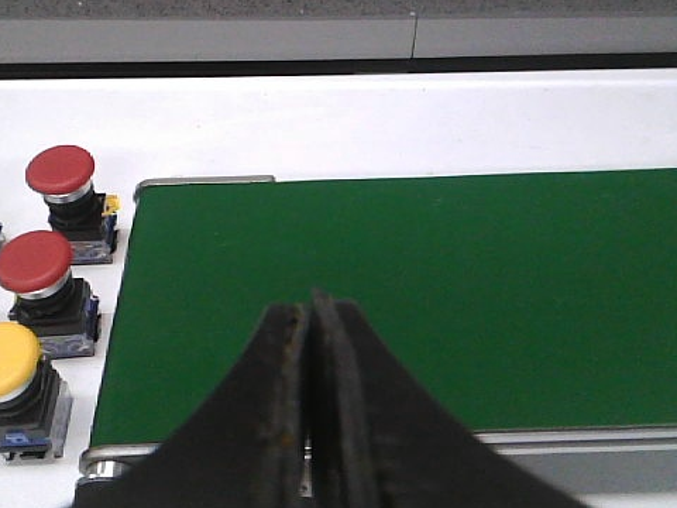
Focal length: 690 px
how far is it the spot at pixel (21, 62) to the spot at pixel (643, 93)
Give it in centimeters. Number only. 49.9
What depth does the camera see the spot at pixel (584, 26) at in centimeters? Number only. 54.2
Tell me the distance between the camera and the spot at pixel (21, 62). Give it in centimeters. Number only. 54.8
